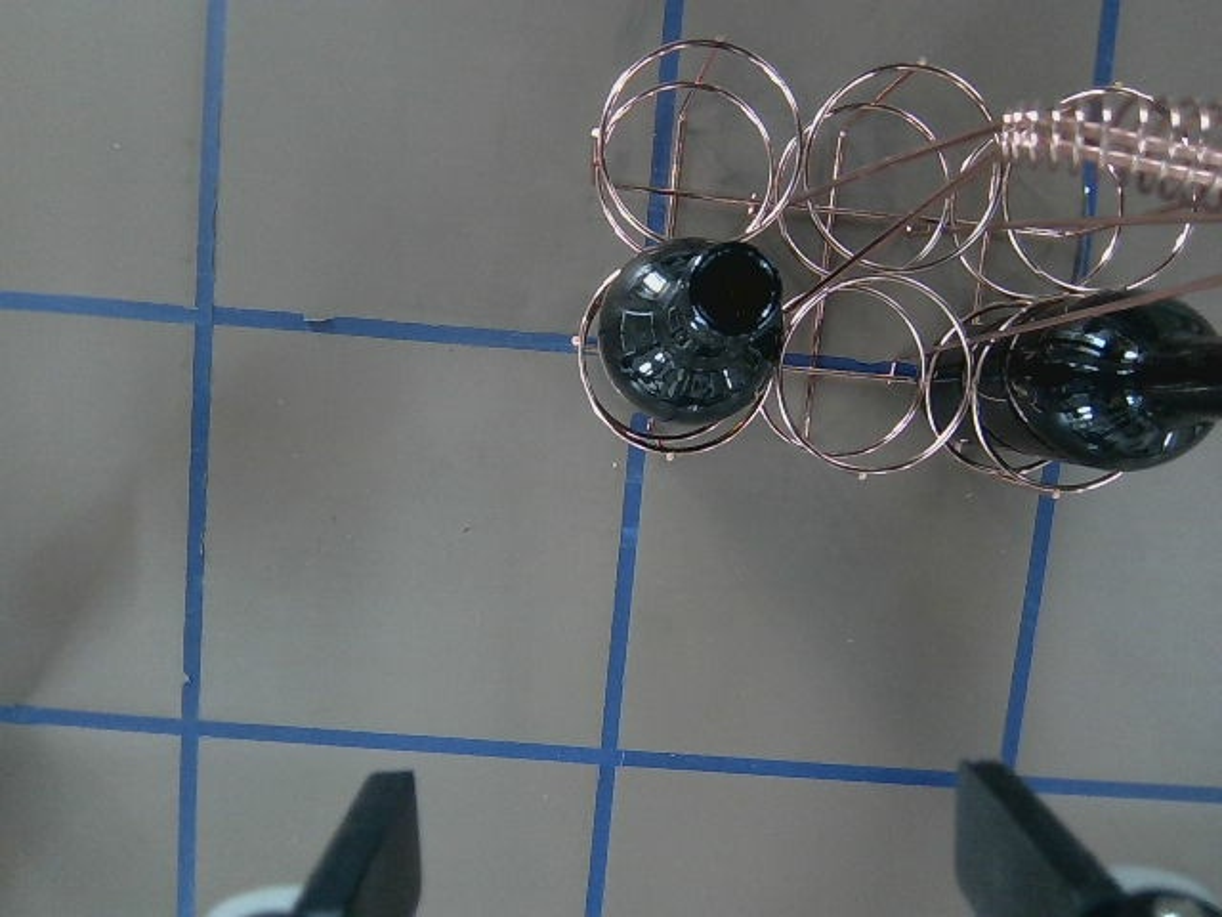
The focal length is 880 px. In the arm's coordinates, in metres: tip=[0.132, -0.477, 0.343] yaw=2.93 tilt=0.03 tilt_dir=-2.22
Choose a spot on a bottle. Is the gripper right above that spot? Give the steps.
Bottle: at (690, 319)
Going straight down, the gripper lands at: (631, 520)
Error right in the picture ≈ 0.011 m
Error up in the picture ≈ 0.091 m
Picture right, in the arm's axes = (cos(yaw), sin(yaw)) = (cos(2.93), sin(2.93)) = (-0.978, 0.210)
Picture up, in the arm's axes = (-sin(yaw), cos(yaw)) = (-0.210, -0.978)
Move = error right × picture right + error up × picture up = 0.011 × (-0.978, 0.210) + 0.091 × (-0.210, -0.978) = (-0.030, -0.087) m
Target = tip + move = (0.132, -0.477) + (-0.030, -0.087) = (0.102, -0.564) m
Length of the move = √((-0.030)² + (-0.087)²) = 0.092 m
Lined up (within 0.02 m)? 0.092 ≥ 0.02, so no
